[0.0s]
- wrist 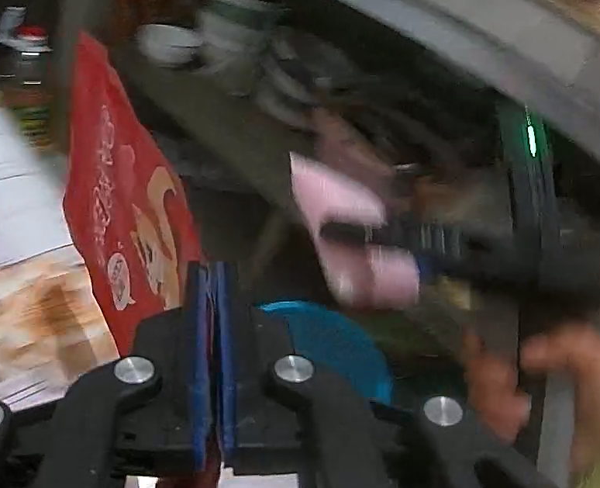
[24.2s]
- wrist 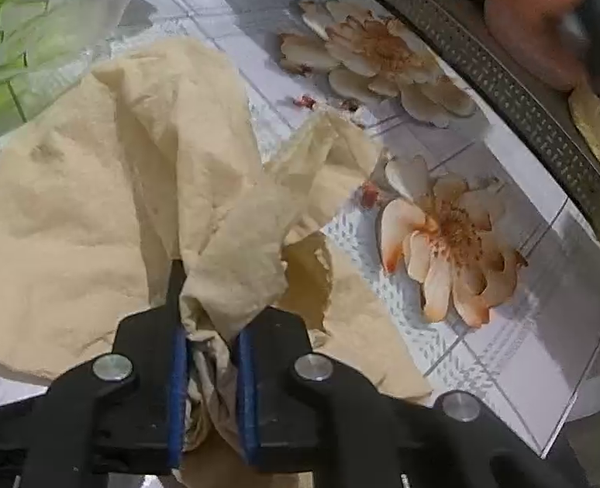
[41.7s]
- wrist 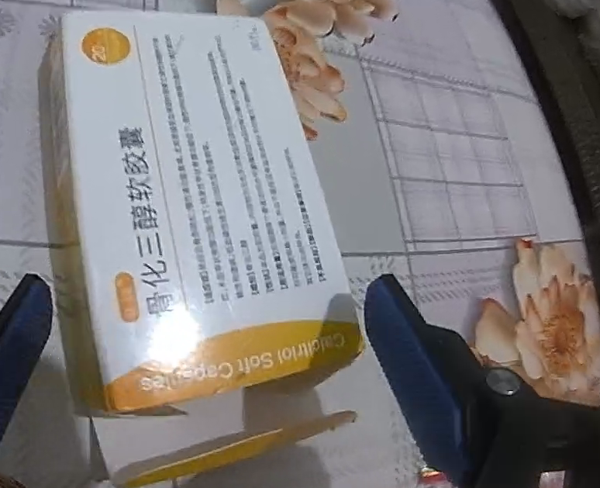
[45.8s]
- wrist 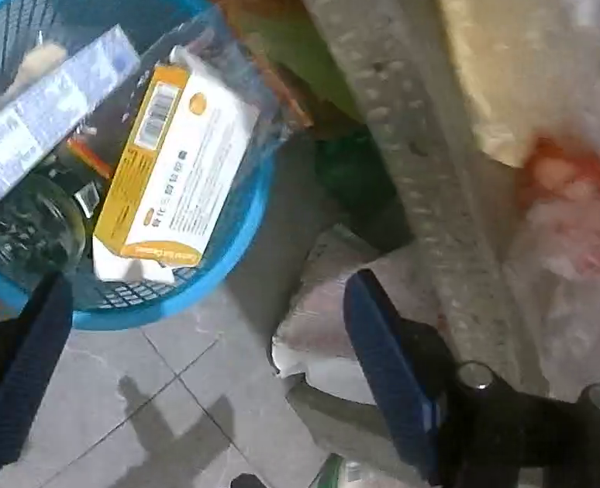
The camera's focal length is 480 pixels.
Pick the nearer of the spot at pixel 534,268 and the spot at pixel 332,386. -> the spot at pixel 534,268
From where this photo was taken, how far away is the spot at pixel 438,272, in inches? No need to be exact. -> 13 inches
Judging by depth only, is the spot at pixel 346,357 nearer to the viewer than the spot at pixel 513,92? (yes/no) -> no
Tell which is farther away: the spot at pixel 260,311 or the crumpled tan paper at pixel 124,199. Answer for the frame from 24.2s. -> the crumpled tan paper at pixel 124,199
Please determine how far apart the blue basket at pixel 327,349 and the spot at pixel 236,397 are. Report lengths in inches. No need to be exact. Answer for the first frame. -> 30 inches
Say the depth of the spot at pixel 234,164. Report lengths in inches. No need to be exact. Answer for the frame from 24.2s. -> 5 inches
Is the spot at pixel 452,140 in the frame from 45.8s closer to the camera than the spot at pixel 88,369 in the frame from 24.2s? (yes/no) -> no
